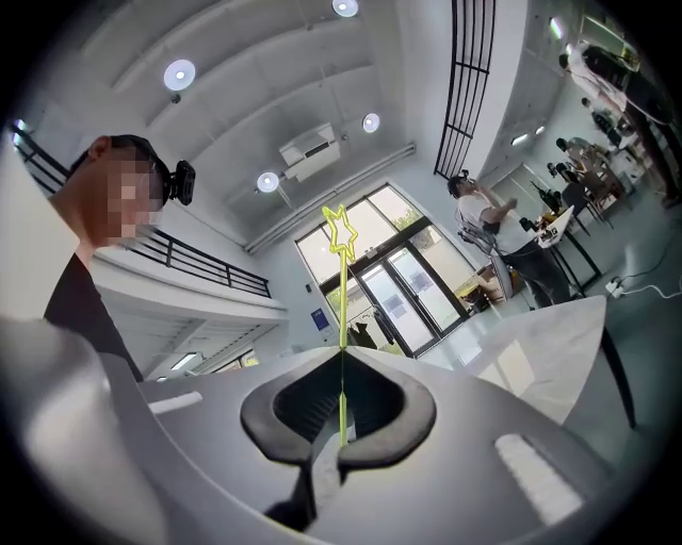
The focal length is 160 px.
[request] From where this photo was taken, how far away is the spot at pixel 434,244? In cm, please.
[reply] 375.7 cm.
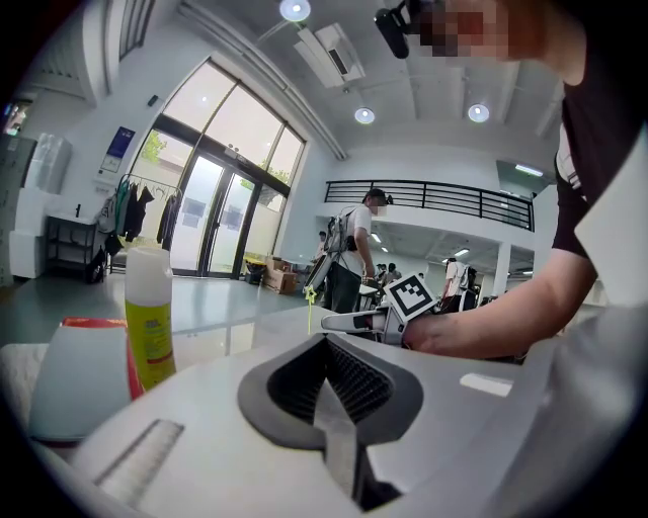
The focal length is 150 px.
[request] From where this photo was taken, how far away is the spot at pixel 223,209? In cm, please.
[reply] 272.1 cm.
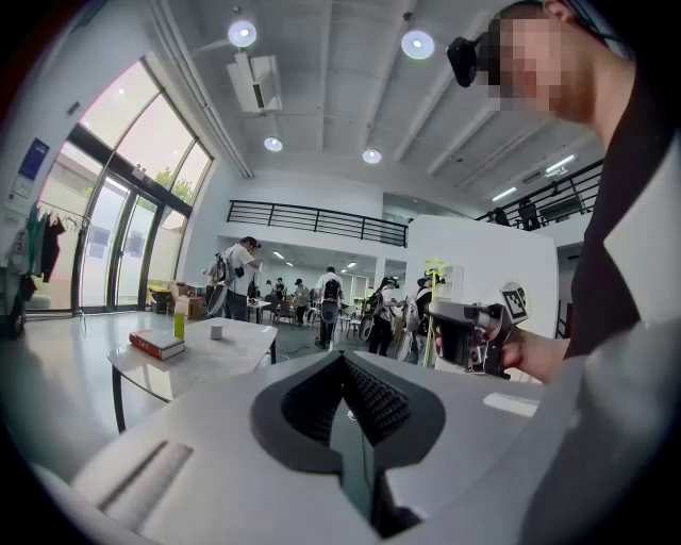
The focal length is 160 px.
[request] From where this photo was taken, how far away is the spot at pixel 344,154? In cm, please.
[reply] 515.1 cm.
